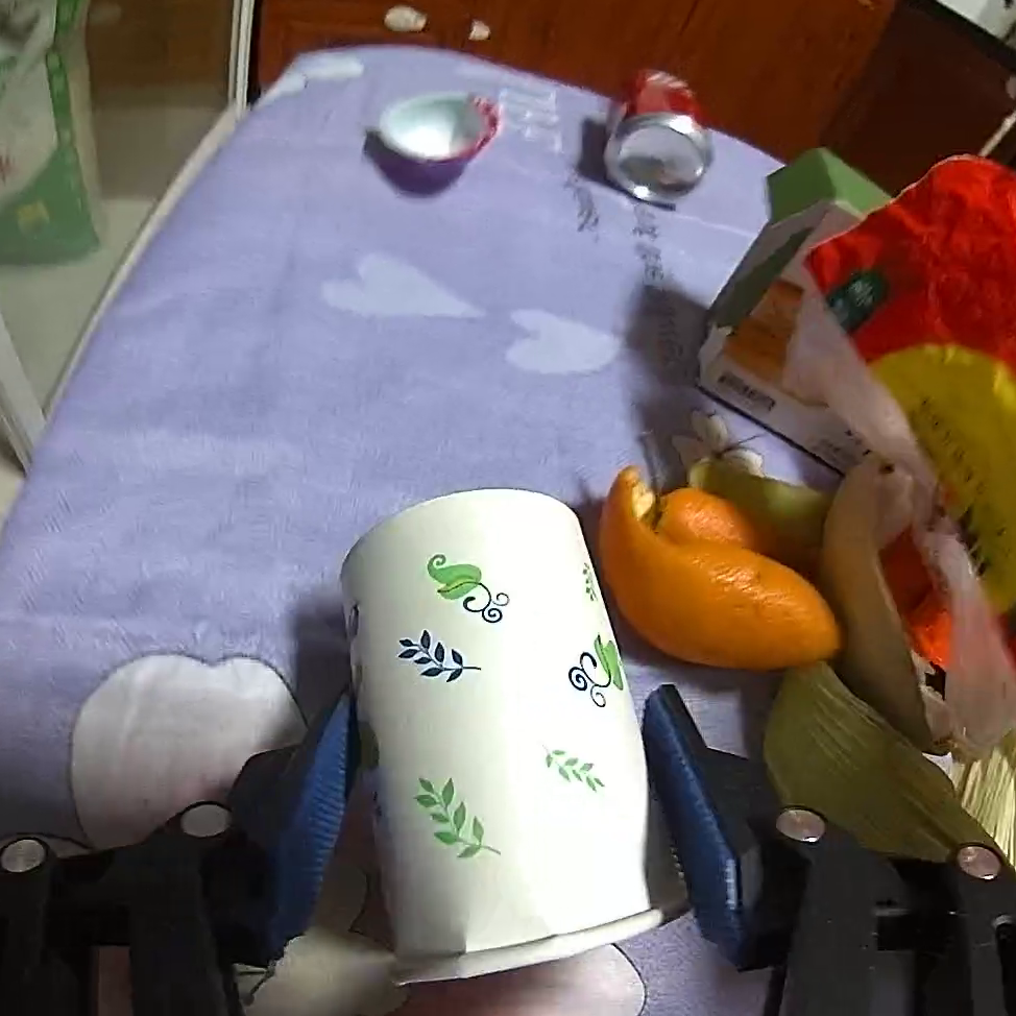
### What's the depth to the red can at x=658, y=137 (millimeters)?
272

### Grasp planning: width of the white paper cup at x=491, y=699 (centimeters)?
4.8

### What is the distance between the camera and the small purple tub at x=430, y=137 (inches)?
10.4

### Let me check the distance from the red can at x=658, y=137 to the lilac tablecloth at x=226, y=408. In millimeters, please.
248

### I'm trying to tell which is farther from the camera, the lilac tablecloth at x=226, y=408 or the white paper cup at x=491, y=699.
lilac tablecloth

